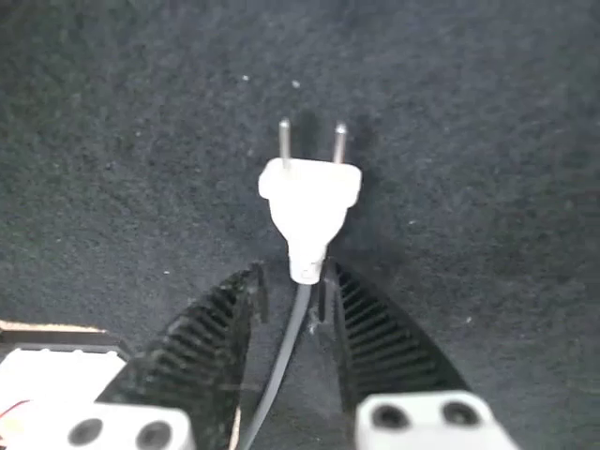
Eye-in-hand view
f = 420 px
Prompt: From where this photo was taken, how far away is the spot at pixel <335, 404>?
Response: 166 mm.

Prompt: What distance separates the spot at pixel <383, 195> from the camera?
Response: 115 mm.

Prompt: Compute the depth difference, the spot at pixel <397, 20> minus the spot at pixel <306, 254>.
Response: -28 mm.

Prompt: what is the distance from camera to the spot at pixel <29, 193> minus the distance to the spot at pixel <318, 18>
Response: 39 mm.

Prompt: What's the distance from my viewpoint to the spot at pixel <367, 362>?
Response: 89 mm.

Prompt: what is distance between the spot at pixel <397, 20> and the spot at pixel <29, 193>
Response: 117 mm.

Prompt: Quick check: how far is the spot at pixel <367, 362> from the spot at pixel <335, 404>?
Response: 88 mm.

